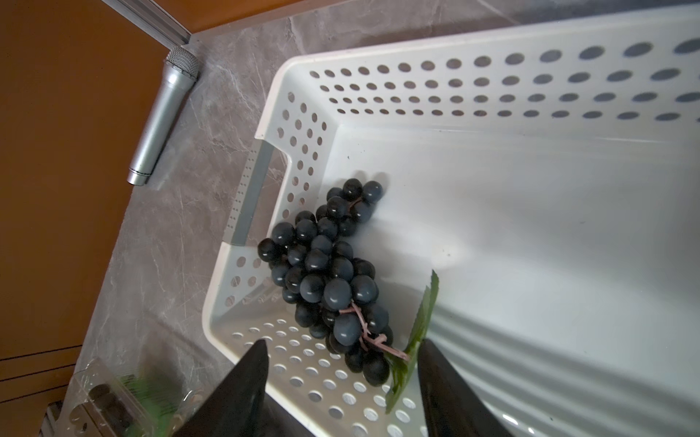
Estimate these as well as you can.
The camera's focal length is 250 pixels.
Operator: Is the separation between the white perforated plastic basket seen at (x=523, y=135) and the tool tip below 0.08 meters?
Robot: no
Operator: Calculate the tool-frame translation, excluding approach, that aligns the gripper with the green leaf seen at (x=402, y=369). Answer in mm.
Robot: The gripper should go 35 millimeters to the right and 54 millimeters down.
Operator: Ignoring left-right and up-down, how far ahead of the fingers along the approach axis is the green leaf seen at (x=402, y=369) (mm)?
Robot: About 29 millimeters along the axis.
